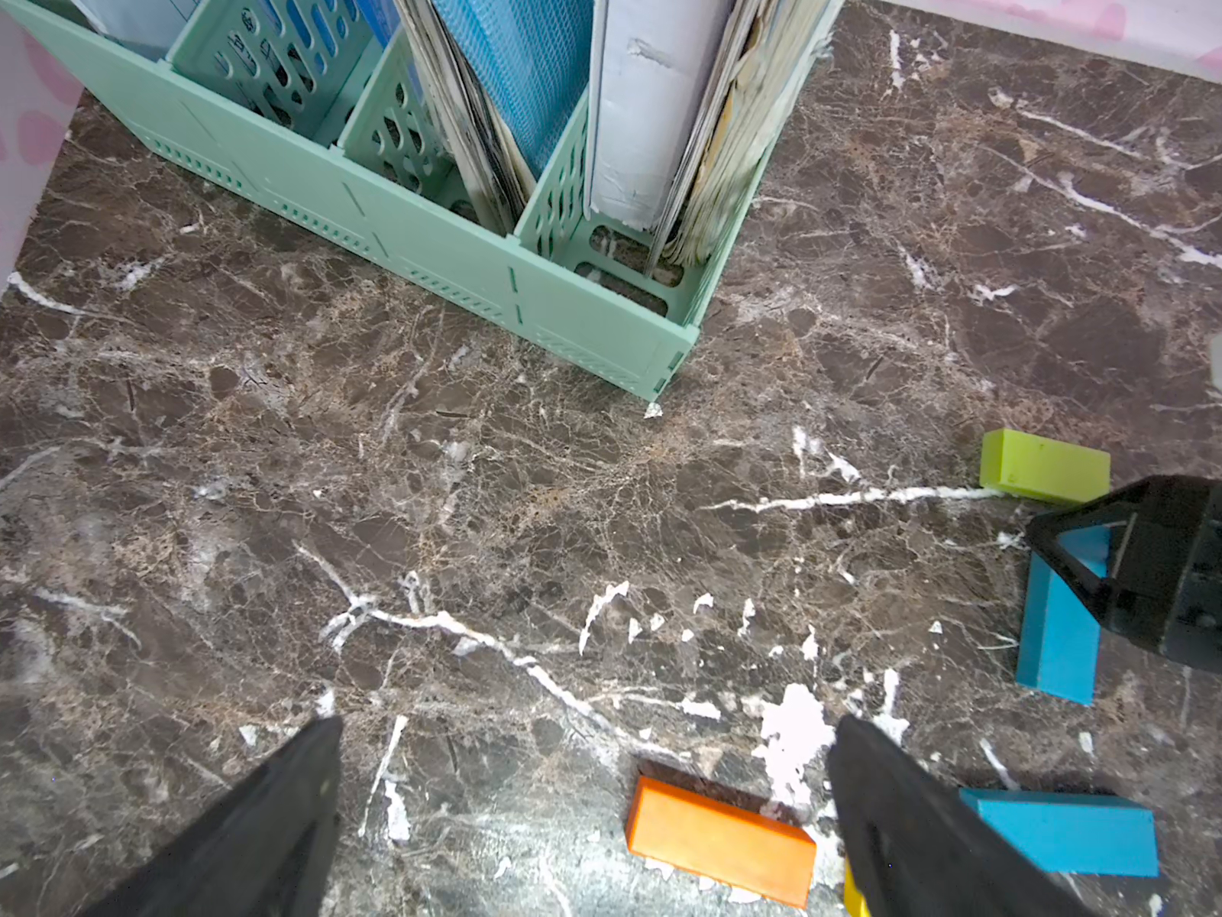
Q: Distance from the lime-green block located at (1032, 466) to the teal body block located at (1093, 835)?
(a) 0.32 m
(b) 0.09 m
(c) 0.17 m
(d) 0.61 m
A: c
Q: What's the camera depth reading for the mint-green lattice file rack?
(a) 0.27 m
(b) 0.48 m
A: a
Q: what's the real distance the mint-green lattice file rack located at (278, 103) to the orange block located at (690, 832)
(a) 0.41 m
(b) 0.60 m
A: a
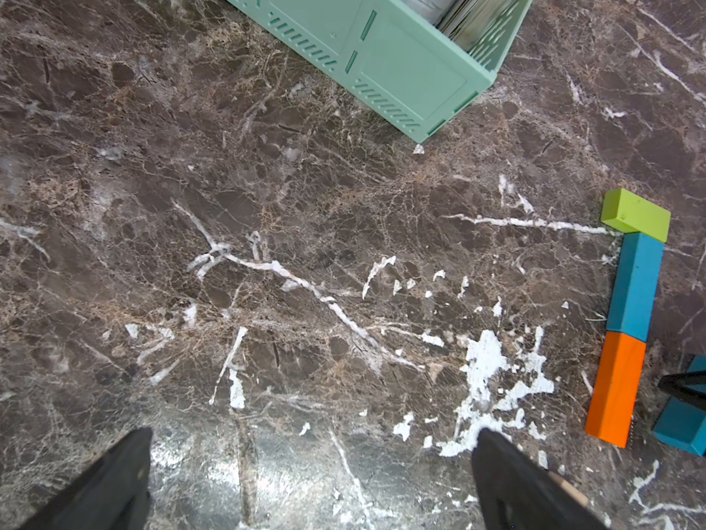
Q: Distance from the teal body block located at (686, 427) to the orange block located at (622, 356)?
(a) 0.11 m
(b) 0.06 m
A: b
Q: What's the camera depth reading for the lime-green block located at (629, 212)?
(a) 0.31 m
(b) 0.63 m
(c) 0.15 m
A: a
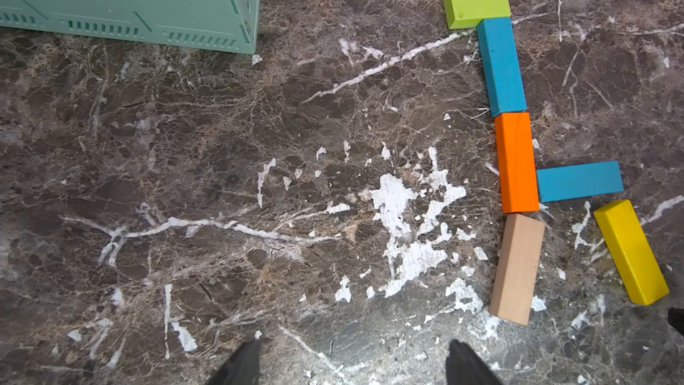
Q: Distance from the lime-green block located at (473, 6) to the orange block located at (514, 136)?
(a) 0.13 m
(b) 0.23 m
(c) 0.44 m
(d) 0.82 m
A: a
Q: What's the camera depth reading for the tan block located at (511, 301)?
(a) 0.44 m
(b) 0.75 m
(c) 0.26 m
A: c
